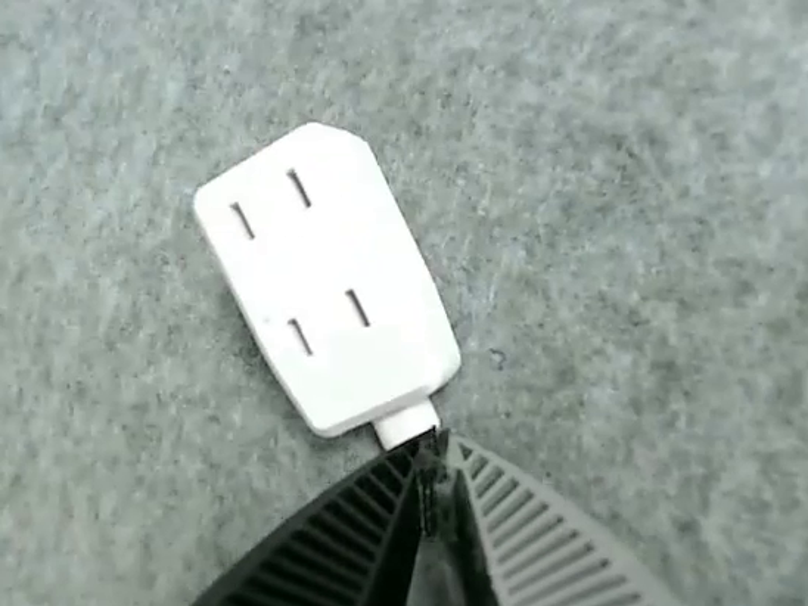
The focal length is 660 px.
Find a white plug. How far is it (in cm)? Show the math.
Pixel: (305, 229)
Opposite edges: (253, 331), (419, 252)
Size in pixels = sqrt((419 - 253)**2 + (331 - 252)**2) = 184 px
Actual size ~ 3.2 cm
Depth = focal length * actual size / size in pixels = 660 * 3.2 / 184 = 11.5 cm
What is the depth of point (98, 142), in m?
0.155
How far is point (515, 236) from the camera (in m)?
0.118
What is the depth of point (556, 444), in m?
0.113
